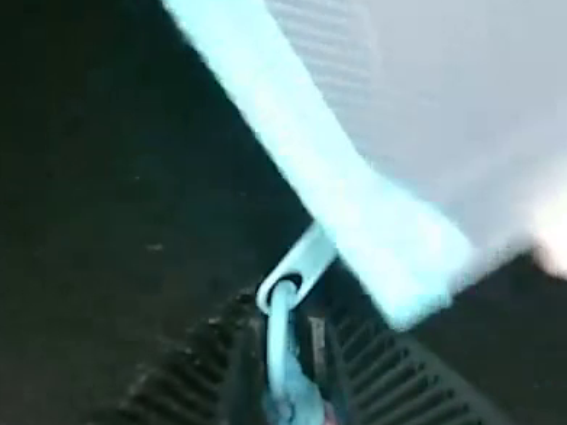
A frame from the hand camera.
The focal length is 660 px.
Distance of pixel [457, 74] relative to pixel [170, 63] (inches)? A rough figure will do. The distance from pixel [170, 63] to pixel [457, 74] is 2 inches.
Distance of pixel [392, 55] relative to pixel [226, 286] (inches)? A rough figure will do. The distance from pixel [226, 286] to pixel [392, 55] is 2 inches.
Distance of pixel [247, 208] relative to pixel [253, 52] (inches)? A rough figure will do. The distance from pixel [253, 52] to pixel [247, 208] is 1 inch.
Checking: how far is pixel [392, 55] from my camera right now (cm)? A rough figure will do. Pixel [392, 55] is at a depth of 12 centimeters.
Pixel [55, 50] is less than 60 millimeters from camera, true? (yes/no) No.
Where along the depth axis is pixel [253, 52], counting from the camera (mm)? Measured from the camera, pixel [253, 52] is 117 millimeters away.
